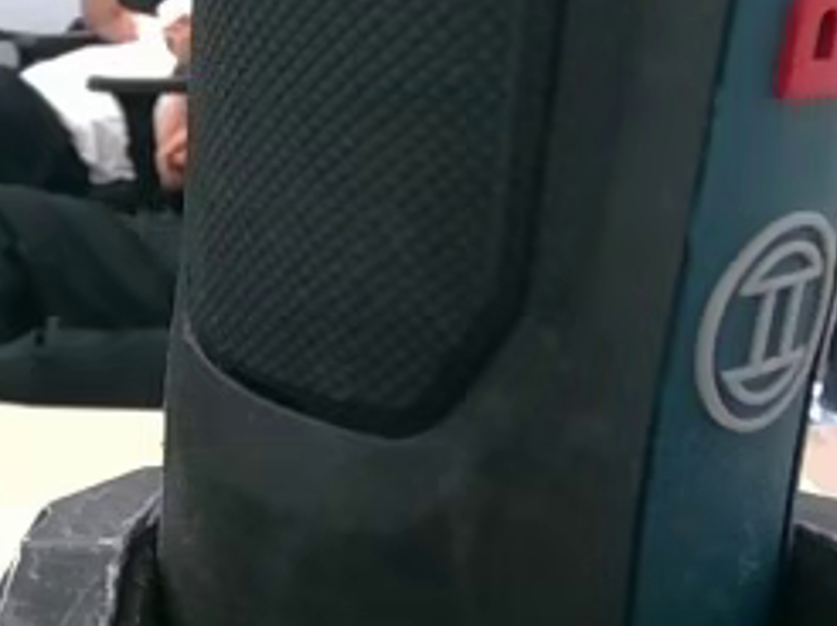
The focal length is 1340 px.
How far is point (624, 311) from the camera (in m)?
0.060
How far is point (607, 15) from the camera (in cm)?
5.6
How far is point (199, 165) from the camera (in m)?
0.068
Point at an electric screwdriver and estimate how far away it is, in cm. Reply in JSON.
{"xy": [535, 90], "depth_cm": 5.7}
